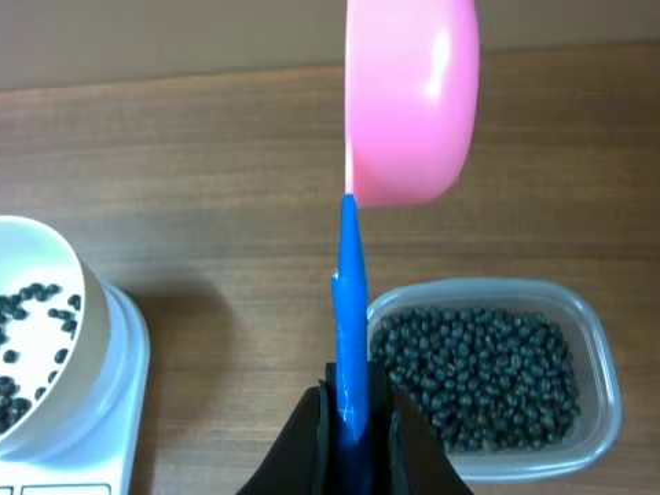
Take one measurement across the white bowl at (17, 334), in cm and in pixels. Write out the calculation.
Physical span ≈ 15.4 cm
Edge pixels: (17, 217), (17, 446)
Span in pixels = 446 - 217 = 229 px
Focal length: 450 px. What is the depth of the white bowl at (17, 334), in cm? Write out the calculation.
Depth = focal length * physical span / span in pixels = 450 * 15.4 / 229 = 30.3 cm
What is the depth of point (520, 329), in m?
0.31
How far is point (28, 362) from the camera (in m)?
0.34
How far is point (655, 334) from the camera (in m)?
0.35
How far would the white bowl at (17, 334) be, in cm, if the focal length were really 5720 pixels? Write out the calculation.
Depth = focal length * physical span / span in pixels = 5720 * 15.4 / 229 = 384.7 cm
